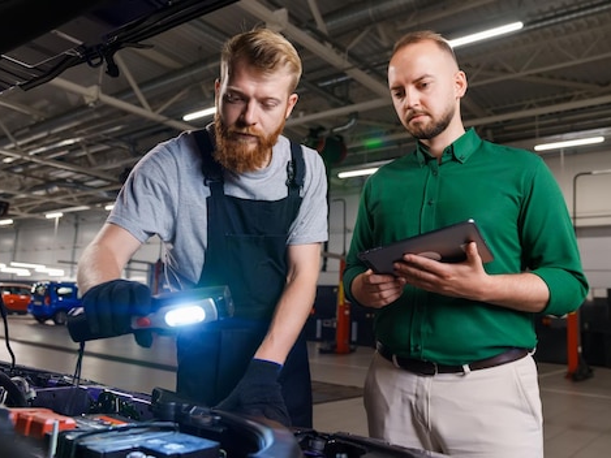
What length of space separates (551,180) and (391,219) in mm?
416

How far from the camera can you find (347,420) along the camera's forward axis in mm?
4461

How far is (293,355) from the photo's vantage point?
1.43 meters

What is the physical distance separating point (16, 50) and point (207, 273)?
66 cm

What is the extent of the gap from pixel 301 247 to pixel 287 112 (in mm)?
369

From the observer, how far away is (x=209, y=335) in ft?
4.34

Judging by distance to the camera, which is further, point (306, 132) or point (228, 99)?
point (306, 132)

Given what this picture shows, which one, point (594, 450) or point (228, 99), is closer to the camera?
point (228, 99)

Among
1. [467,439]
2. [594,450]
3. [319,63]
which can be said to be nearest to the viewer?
[467,439]

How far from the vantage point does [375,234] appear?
5.04 feet

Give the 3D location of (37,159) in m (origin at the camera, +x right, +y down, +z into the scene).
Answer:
(-6.67, -1.73, 12.44)

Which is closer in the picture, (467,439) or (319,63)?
(467,439)

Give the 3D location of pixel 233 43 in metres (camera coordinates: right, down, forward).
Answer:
(-0.18, -0.48, 1.31)

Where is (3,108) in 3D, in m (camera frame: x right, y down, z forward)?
(-6.66, -2.66, 10.99)

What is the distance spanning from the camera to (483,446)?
4.02 feet

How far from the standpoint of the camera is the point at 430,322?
133 centimetres

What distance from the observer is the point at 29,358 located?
7.06 m

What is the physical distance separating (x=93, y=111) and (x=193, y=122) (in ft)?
6.56

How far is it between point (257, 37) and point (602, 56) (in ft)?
25.1

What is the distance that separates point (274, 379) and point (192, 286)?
336 millimetres

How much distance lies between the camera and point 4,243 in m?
27.3

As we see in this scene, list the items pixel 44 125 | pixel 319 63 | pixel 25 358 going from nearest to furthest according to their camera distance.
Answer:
pixel 25 358 < pixel 319 63 < pixel 44 125

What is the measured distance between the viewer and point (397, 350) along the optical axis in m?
1.36
